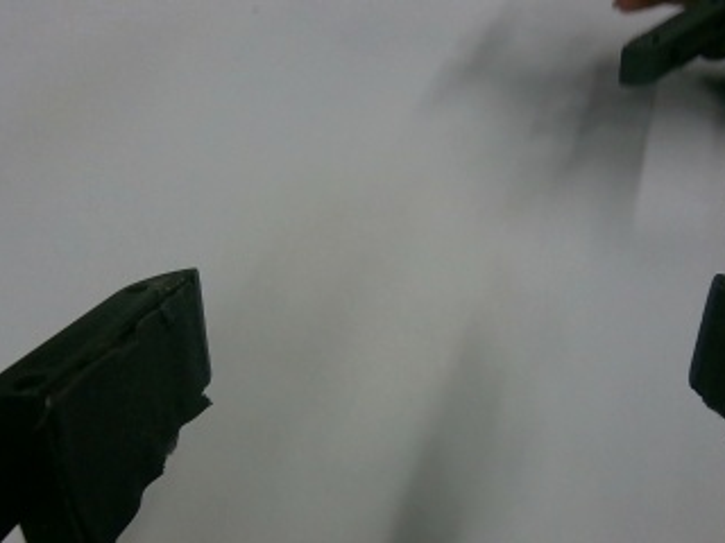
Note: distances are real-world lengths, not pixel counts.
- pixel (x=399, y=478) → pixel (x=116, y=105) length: 0.24 meters.
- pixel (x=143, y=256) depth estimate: 0.22 meters.
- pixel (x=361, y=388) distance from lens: 0.19 meters.
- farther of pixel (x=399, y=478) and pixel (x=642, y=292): Pixel (x=642, y=292).
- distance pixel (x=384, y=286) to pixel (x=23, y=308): 0.14 meters.
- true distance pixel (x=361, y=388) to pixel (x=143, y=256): 0.11 meters.
